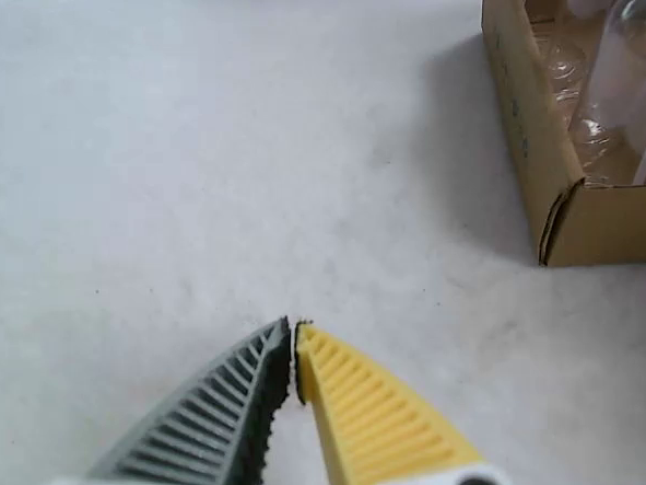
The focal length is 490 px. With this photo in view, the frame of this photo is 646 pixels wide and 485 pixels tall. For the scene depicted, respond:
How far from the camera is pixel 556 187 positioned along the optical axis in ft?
0.58

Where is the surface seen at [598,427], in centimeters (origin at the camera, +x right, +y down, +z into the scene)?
(9.4, 6.3, 16.9)

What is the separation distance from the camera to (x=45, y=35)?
37.4cm

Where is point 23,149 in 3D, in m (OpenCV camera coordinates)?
(-0.186, -0.058, 0.307)

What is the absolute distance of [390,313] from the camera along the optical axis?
20.5 cm

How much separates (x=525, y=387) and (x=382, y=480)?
0.12 meters

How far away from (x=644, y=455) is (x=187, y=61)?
1.042 ft

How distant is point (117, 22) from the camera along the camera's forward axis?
368mm

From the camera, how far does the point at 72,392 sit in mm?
212

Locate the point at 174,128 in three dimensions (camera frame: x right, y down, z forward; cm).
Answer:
(-8.8, -6.8, 29.3)

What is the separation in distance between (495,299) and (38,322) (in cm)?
20.8

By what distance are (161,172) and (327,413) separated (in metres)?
0.21

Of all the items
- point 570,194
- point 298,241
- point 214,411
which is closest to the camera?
point 214,411

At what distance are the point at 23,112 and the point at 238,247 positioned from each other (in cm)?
20.4

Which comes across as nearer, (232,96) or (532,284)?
(532,284)

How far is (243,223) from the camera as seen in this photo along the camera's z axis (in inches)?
9.63

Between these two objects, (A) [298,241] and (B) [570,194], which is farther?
(A) [298,241]

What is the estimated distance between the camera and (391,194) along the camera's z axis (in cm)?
23.7

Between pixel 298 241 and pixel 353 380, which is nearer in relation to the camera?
pixel 353 380

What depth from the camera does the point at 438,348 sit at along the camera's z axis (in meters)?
0.19

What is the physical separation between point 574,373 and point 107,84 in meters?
0.32

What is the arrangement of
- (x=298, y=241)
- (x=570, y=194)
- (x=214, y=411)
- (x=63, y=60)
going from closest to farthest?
1. (x=214, y=411)
2. (x=570, y=194)
3. (x=298, y=241)
4. (x=63, y=60)

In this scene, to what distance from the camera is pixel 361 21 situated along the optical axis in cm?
31.4
